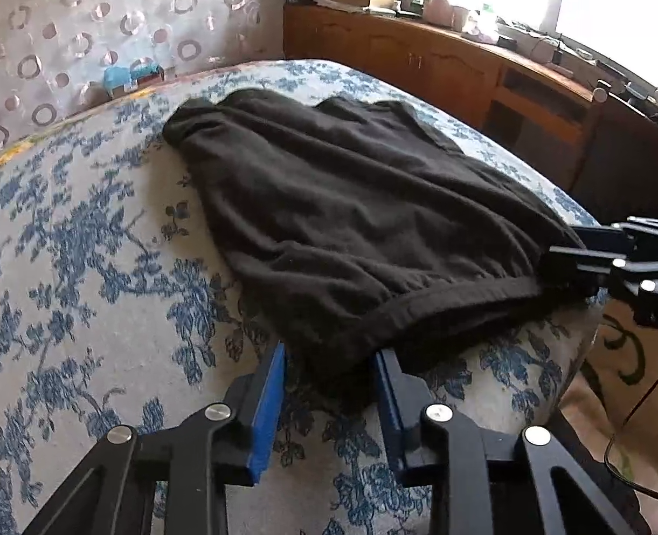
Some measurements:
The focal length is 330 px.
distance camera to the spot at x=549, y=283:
16.3 centimeters
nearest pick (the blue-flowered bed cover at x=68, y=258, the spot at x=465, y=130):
The blue-flowered bed cover at x=68, y=258
